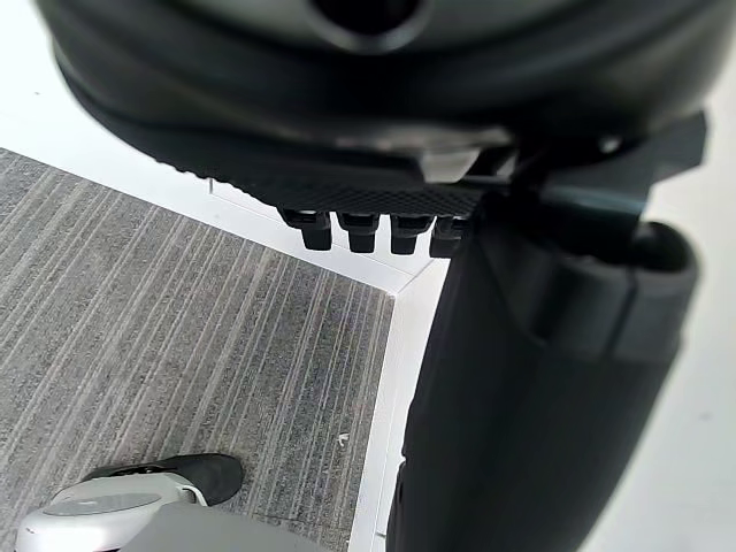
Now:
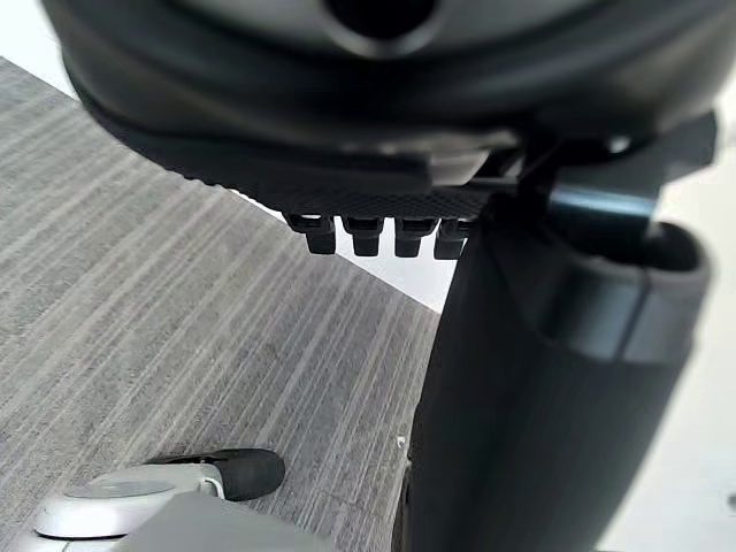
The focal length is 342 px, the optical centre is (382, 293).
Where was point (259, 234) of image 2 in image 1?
[141, 231]
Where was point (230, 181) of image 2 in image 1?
on the gripper
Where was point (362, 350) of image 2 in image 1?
[289, 347]
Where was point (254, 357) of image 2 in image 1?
[153, 381]
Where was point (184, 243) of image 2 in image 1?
[43, 259]
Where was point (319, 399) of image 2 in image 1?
[240, 413]
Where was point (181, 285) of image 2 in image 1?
[46, 313]
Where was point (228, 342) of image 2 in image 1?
[116, 370]
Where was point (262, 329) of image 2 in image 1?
[159, 346]
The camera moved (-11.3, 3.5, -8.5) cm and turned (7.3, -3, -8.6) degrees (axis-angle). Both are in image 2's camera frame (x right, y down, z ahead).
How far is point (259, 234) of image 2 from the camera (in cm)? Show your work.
In image 1: (141, 231)
Lens distortion: small
Corrected for the turn = (141, 231) rotated by (-7.3, 3, 8.6) degrees = (179, 244)
Shift in x = 179 - 259 = -80 px
Pixels from centre = 179 - 382 = -203 px
Depth = (focal length · move right - pixels from centre · move ahead) / shift = (342 · (-11.3) - (-203) · (-8.5)) / (-80) = (-3864.6 - 1725.5) / (-80) = -5590.1 / (-80) = 69.9 cm
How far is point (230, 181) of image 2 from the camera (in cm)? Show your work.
In image 1: it moves with the camera, so can't triangulate
Depth ≈ 6.4 cm
